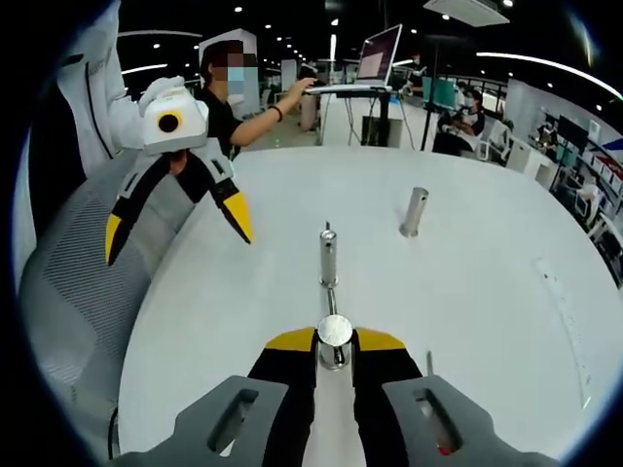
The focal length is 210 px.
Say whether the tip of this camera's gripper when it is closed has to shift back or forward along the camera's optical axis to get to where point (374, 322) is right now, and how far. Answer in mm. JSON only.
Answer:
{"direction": "forward", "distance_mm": 45}

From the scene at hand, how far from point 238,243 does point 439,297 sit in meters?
0.244

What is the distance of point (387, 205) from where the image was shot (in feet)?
1.011

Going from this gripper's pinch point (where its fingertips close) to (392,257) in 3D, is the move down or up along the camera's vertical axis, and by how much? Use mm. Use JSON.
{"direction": "up", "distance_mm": 39}

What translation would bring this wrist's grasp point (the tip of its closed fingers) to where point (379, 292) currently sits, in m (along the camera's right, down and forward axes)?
(0.051, -0.008, 0.070)

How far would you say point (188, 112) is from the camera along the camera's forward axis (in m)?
0.136

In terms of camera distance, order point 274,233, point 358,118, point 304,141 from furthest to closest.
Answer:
point 304,141
point 358,118
point 274,233

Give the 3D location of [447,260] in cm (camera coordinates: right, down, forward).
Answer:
(15.2, 2.8, 22.2)

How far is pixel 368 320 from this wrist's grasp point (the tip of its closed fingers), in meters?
0.060

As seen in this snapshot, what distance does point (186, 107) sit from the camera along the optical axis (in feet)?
0.429

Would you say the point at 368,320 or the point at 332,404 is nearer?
the point at 332,404

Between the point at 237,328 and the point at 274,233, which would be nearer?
the point at 237,328

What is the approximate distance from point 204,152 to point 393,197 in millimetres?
284

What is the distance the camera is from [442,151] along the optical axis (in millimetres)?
1901

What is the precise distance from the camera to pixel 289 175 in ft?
1.274

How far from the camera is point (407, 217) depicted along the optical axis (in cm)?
24.6

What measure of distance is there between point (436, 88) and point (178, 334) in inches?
77.47

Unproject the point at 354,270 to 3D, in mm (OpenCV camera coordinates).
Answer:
(33, 35, 216)

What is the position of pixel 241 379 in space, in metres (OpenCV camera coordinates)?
(-0.027, 0.047, 0.053)

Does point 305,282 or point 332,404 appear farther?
point 305,282

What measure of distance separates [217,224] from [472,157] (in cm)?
252.0

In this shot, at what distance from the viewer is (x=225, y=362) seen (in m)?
0.139

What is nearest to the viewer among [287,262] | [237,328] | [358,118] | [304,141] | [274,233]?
[237,328]

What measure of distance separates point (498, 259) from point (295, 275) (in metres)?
0.281

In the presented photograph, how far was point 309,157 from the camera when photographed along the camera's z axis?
1.527ft

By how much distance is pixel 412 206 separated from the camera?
0.232 meters

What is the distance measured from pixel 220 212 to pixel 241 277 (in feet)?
0.483
